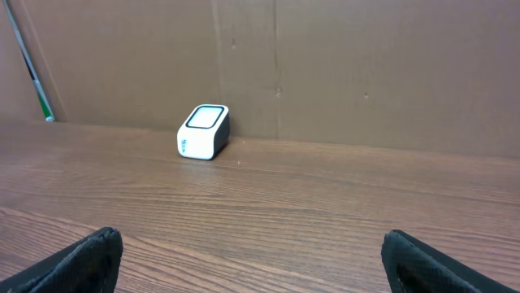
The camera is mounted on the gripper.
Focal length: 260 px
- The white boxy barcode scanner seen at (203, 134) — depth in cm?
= 55.8
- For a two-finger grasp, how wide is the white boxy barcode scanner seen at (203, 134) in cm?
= 11.5
